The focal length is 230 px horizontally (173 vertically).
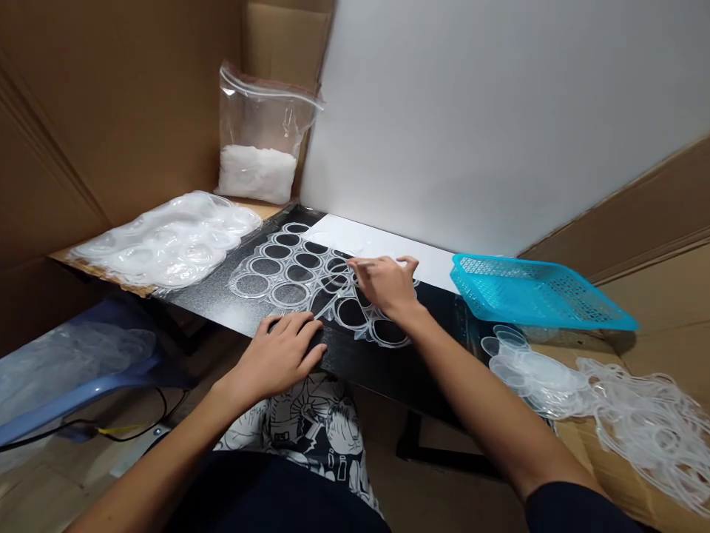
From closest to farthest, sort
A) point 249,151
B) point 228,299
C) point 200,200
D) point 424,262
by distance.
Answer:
point 228,299 < point 200,200 < point 249,151 < point 424,262

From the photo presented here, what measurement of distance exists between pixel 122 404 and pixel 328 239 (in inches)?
38.84

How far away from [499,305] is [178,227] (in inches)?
26.82

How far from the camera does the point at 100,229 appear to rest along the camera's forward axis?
322 mm

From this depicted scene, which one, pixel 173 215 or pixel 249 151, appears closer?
pixel 173 215

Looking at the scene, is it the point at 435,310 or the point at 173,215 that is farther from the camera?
the point at 435,310

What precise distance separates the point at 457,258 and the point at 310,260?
1.086 feet

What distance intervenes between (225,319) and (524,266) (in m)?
0.674

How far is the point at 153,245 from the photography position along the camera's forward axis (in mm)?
353

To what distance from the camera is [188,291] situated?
1.130 feet

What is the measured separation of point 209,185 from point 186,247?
258 mm

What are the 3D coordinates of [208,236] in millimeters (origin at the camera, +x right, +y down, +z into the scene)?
(-290, -81, 414)

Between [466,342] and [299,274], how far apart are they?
1.109 ft

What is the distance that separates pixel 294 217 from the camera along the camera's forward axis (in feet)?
1.989

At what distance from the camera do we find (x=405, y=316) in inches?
13.35

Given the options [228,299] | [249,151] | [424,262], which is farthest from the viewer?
[424,262]

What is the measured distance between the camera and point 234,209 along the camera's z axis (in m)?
0.507

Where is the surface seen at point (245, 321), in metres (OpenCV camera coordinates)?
(-0.171, 0.114, 0.340)

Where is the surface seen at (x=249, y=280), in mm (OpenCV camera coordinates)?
(-195, 35, 402)

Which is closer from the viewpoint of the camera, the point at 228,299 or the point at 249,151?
the point at 228,299

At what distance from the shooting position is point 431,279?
22.20 inches

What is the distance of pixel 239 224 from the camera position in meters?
0.477

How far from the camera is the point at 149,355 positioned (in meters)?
0.554
